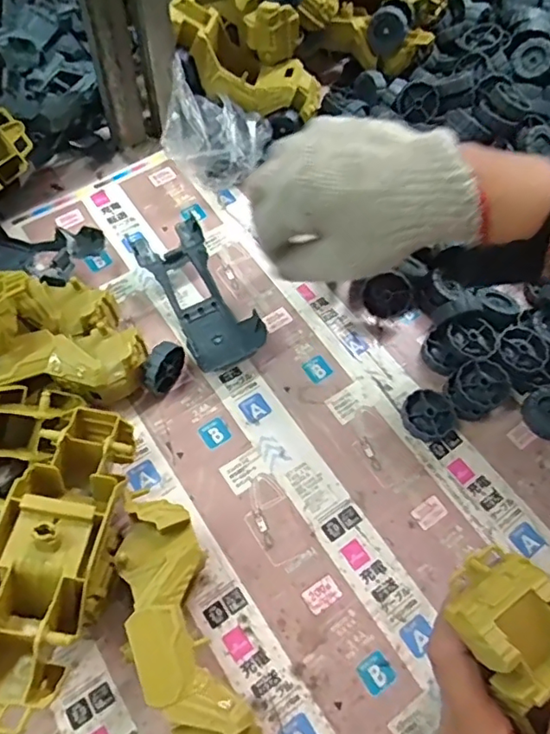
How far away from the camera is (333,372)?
17.53 inches

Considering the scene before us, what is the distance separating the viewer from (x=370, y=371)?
1.470 feet

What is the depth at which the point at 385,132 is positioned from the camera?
33.8cm

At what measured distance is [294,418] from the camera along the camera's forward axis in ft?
1.401

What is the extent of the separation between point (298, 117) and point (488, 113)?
6.75 inches

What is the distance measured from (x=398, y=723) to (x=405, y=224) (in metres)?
0.298

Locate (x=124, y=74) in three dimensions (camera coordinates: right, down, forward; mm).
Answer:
(-129, -251, 480)

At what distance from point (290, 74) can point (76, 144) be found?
213 mm

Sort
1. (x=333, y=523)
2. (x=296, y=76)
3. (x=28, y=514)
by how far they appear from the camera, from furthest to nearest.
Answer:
1. (x=296, y=76)
2. (x=333, y=523)
3. (x=28, y=514)

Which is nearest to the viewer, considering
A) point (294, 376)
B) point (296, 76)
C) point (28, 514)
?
point (28, 514)

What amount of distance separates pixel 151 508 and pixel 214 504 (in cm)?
6.4

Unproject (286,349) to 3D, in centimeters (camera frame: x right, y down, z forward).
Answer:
(0.9, -1.4, 45.2)

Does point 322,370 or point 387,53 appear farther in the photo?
point 387,53

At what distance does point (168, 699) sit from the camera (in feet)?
0.951

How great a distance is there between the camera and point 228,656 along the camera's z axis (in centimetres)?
35.2

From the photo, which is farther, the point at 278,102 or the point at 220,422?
the point at 278,102

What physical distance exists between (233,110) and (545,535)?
43.7 centimetres

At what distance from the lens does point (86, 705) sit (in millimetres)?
338

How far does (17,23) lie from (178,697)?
1.863 ft

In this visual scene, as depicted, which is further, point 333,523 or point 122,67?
point 122,67

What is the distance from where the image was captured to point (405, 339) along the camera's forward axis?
0.466m

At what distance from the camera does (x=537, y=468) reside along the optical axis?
419 mm

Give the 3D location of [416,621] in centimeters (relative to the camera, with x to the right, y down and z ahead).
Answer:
(9.2, 16.6, 36.5)
